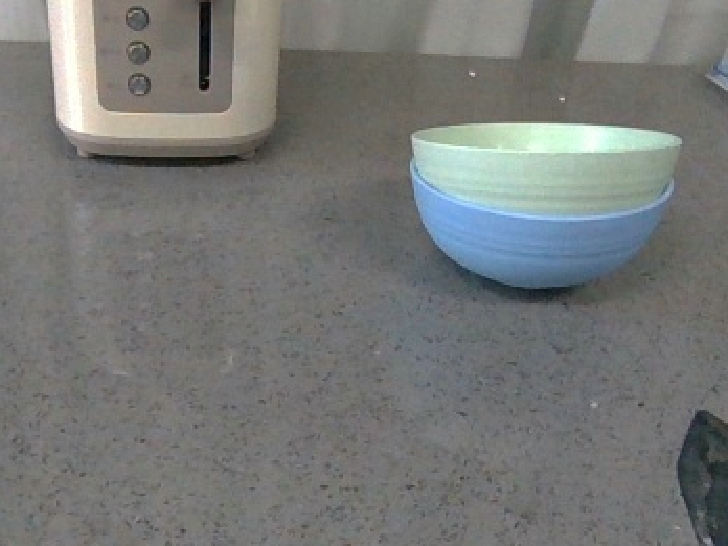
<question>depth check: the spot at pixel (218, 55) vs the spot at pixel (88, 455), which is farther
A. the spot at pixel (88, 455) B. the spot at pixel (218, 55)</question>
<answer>B</answer>
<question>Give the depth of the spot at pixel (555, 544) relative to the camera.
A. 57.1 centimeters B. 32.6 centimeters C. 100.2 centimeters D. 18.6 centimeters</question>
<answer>B</answer>
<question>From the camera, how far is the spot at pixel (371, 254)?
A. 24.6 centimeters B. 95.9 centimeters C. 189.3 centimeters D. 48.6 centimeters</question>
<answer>D</answer>
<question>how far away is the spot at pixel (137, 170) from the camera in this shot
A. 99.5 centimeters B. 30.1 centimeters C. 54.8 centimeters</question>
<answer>C</answer>
